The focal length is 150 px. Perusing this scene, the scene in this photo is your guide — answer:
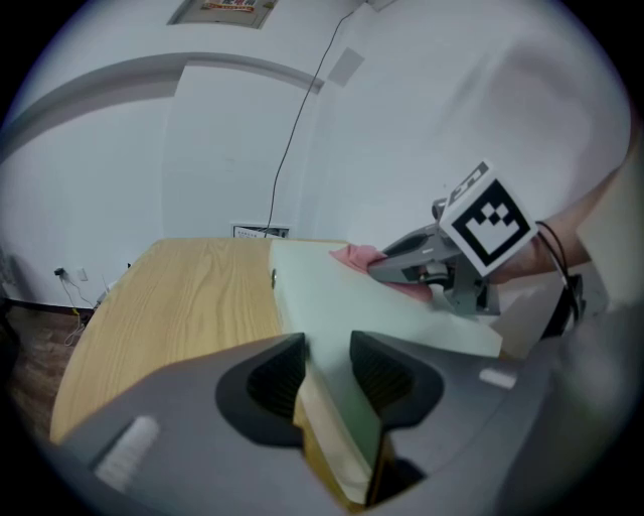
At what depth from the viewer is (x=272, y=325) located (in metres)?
0.173

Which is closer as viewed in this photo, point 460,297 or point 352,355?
point 352,355

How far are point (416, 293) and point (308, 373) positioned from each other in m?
0.165

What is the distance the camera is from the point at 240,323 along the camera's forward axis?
0.162 metres

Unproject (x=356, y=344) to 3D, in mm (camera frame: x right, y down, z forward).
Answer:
(22, 60, 96)

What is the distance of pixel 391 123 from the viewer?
36.5cm

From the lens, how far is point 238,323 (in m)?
0.161

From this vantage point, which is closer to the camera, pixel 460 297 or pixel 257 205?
pixel 460 297

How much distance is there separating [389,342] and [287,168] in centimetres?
76.7

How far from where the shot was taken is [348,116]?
0.525 m

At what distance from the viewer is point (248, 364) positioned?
5.2 cm

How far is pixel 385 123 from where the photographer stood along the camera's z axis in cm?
38.3

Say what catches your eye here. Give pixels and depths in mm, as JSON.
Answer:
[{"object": "cloth", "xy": [352, 254], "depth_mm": 230}]

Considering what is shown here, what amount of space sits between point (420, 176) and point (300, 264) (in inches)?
14.48

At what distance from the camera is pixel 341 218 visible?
0.611 m

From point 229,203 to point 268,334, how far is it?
675 mm

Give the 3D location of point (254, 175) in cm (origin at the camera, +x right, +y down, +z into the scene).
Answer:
(-32.2, -36.8, 60.5)

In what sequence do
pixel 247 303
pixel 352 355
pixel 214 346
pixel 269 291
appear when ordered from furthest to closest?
pixel 269 291, pixel 247 303, pixel 214 346, pixel 352 355
